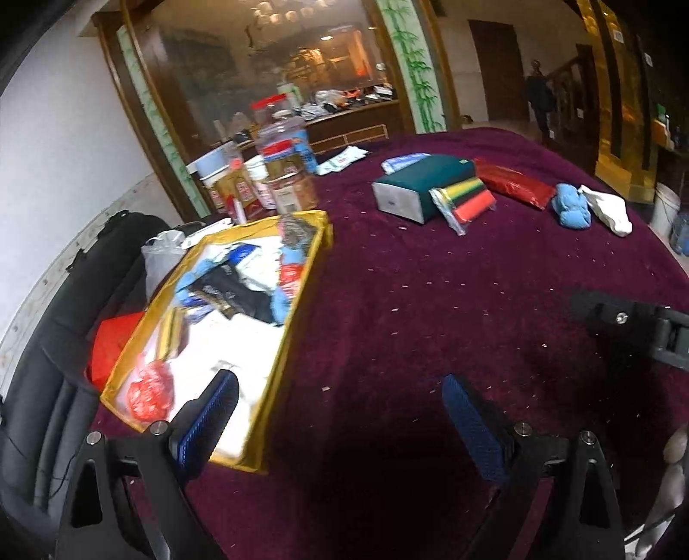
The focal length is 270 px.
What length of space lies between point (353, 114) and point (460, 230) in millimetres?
1098

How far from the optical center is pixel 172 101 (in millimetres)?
1003

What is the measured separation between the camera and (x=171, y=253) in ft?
2.878

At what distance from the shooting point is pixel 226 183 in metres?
0.449

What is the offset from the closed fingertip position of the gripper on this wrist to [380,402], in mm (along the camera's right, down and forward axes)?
(31, 45, 56)

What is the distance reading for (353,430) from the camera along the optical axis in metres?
0.176

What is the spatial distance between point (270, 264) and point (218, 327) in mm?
101

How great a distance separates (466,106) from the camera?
3.248 meters

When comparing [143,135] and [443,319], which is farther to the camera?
[143,135]

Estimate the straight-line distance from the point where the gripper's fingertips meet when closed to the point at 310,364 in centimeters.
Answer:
10.6

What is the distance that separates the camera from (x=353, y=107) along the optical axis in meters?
1.056

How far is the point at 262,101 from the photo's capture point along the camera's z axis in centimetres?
43.6

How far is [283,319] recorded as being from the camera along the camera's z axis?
25.4 cm

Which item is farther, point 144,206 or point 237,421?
point 144,206

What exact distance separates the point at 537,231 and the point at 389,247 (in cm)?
20.2

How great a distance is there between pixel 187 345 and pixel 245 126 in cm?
153.4

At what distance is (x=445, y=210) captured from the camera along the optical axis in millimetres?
300

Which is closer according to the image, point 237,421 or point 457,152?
point 237,421

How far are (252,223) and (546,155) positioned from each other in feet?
2.160

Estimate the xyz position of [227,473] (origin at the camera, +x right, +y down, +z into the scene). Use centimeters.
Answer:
(-9.3, 14.4, 16.7)

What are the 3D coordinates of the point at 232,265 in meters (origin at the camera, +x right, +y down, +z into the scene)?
(-0.140, -0.041, 0.321)

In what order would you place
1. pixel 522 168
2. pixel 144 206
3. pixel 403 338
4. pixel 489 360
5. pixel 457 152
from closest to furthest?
pixel 489 360
pixel 403 338
pixel 522 168
pixel 457 152
pixel 144 206

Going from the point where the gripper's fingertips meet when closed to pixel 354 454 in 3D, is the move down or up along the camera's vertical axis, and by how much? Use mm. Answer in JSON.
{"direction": "down", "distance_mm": 76}

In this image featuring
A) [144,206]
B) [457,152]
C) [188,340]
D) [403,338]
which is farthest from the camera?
[144,206]

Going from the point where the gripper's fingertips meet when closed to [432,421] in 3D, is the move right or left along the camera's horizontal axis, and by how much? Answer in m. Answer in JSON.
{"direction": "right", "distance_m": 0.065}

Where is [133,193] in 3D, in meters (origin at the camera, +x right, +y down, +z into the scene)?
(-1.376, -0.688, 1.258)

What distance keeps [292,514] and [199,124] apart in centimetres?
186.3
